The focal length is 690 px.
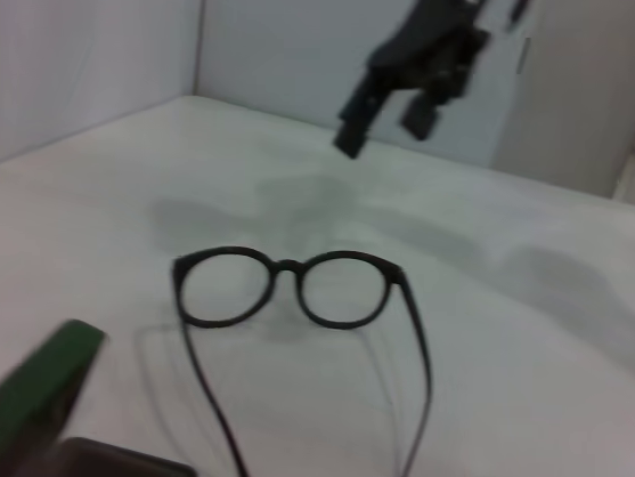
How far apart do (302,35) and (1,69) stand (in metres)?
0.38

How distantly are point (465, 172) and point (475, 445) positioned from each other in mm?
485

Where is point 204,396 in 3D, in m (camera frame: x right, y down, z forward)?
(-0.060, 0.085, 0.373)

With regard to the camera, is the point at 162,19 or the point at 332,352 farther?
the point at 162,19

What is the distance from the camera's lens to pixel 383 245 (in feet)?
1.93

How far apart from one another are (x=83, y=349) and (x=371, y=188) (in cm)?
47.9

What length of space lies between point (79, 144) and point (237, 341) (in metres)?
0.35

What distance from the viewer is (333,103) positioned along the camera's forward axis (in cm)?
86.1

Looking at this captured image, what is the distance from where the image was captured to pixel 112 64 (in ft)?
2.34

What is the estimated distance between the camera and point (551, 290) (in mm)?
565

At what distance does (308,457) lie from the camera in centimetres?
34.4

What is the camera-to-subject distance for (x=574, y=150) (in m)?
1.85

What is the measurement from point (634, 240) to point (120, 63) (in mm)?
554

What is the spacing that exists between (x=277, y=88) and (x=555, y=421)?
585mm

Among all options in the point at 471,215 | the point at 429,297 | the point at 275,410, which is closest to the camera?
the point at 275,410

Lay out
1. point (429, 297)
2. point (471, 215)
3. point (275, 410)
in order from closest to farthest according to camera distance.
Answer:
point (275, 410) < point (429, 297) < point (471, 215)

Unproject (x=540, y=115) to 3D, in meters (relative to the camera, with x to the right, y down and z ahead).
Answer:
(0.568, -0.312, 1.778)

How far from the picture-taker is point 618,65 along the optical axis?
175.5 centimetres

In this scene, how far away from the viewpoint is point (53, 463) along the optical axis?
30.1 centimetres

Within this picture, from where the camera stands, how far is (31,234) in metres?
0.50

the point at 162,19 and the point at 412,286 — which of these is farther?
the point at 162,19

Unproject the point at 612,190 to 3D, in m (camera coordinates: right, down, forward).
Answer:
(0.811, -0.133, 1.922)

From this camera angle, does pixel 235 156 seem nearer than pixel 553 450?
No
